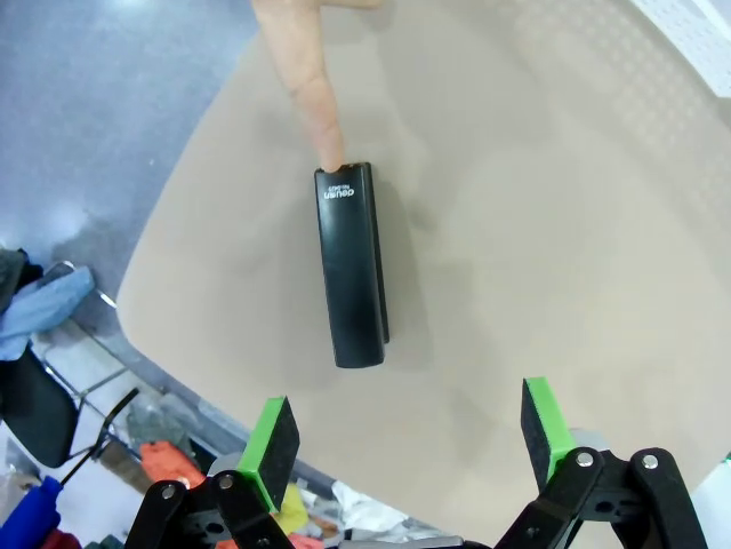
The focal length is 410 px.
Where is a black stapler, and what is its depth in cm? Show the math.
Position in the image: (346, 200)
Edge pixels: (341, 167), (362, 366)
Apparent size = √((362 − 341)² + (366 − 167)²) = 200 px
Physical size ≈ 11.0 cm
Distance = focal length × physical size ÷ apparent size = 410 × 11.0 ÷ 200 = 22.6 cm
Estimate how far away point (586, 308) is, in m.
0.268
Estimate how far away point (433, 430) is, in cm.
30.3
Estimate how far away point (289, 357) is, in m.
0.292
